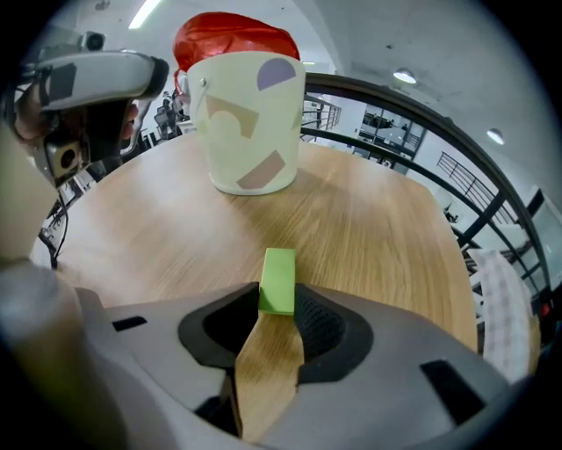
Calculate the distance from the spot at pixel (x=385, y=220) to the table @ (x=378, y=228). Give it in centimetres. 3.4 cm
Calculate the distance from the spot at pixel (x=300, y=107) to the spot at pixel (x=236, y=283). Give it in centimetres. 24.6 cm
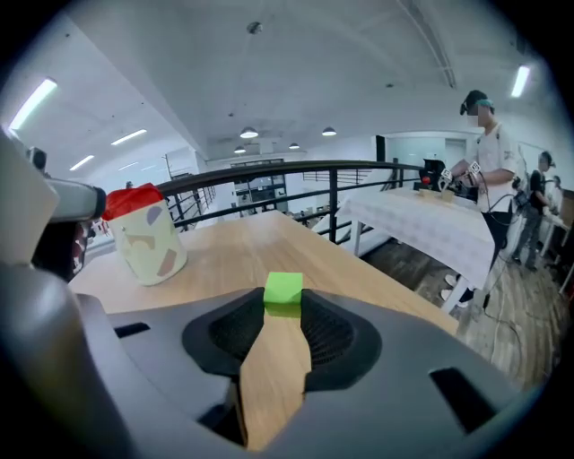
Calculate the distance from the spot at pixel (x=271, y=264) to the green block @ (x=284, y=293). Give it in centimetres. 22.7 cm
Calculate the distance from the spot at pixel (x=322, y=246) to the spot at pixel (x=214, y=270). Give it in centimetres. 30.2 cm
